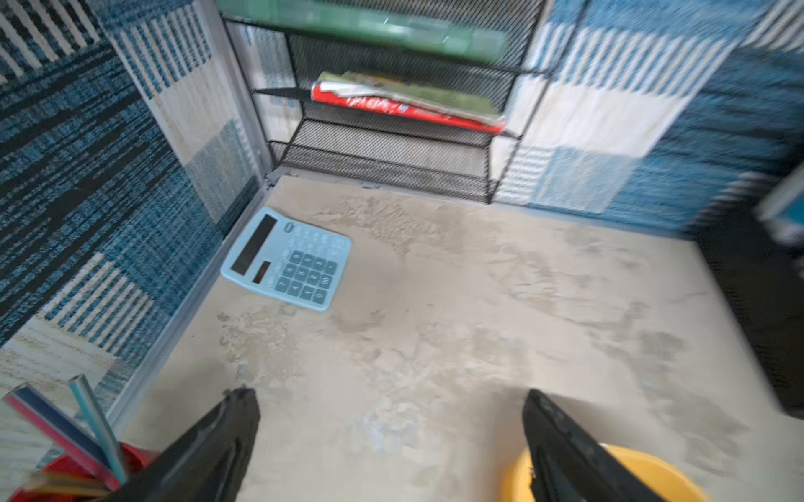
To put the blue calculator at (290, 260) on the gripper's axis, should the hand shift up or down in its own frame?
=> Down
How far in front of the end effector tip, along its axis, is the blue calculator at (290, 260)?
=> 28.9 centimetres
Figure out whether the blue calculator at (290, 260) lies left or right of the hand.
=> Left
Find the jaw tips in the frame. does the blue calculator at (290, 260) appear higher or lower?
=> Higher
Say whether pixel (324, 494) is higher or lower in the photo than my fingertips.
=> Lower
